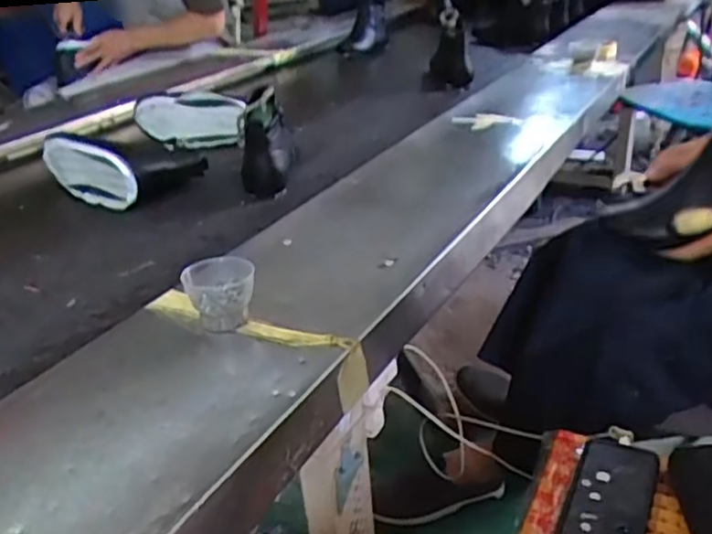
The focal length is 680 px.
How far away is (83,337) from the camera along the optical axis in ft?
2.31

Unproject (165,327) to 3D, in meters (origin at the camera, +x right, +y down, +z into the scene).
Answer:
(-0.178, 0.057, 0.638)

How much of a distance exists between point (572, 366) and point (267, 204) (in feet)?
1.73

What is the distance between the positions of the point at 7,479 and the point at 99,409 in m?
0.08

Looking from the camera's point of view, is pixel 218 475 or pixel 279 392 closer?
pixel 218 475

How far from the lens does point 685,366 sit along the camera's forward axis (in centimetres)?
93.7

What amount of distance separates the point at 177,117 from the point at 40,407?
0.89 m

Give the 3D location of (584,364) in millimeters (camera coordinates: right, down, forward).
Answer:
(346, 147, 1033)

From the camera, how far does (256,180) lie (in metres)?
1.01

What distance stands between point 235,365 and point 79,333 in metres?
0.22

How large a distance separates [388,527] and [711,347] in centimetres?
67.7

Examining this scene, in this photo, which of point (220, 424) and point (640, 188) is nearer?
point (220, 424)

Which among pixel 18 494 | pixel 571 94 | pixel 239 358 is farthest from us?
pixel 571 94

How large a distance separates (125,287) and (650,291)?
30.00 inches

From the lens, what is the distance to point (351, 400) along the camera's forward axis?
1.900 ft

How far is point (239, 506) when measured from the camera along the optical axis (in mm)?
462

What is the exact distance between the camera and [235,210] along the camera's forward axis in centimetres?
100.9

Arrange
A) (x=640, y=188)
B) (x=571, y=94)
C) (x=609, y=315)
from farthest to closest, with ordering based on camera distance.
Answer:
1. (x=571, y=94)
2. (x=640, y=188)
3. (x=609, y=315)

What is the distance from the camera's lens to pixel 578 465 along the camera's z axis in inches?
30.00

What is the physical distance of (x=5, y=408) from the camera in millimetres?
537

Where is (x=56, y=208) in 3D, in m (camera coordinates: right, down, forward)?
(-0.471, -0.093, 1.072)

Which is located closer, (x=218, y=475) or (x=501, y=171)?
(x=218, y=475)

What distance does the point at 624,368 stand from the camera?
0.98 metres
